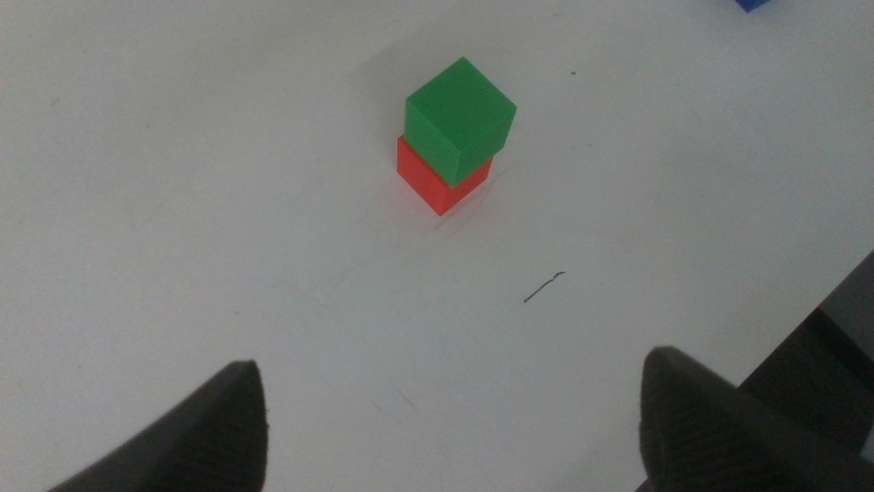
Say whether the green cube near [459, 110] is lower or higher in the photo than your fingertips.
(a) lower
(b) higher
b
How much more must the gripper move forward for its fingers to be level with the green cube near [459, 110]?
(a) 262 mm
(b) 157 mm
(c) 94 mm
a
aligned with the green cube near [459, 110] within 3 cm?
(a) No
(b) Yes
b
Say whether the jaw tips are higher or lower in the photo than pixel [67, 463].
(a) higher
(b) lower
a
